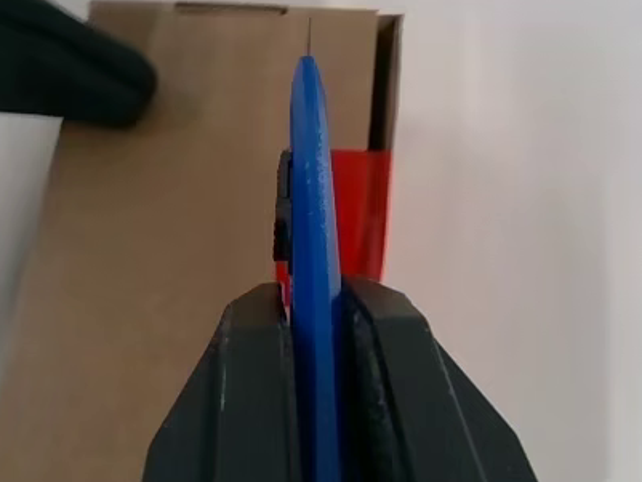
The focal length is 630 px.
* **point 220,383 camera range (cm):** 6.5
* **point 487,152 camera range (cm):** 24.5
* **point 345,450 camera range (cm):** 6.8
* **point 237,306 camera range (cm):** 8.0
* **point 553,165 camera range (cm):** 24.3
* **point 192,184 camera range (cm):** 17.4
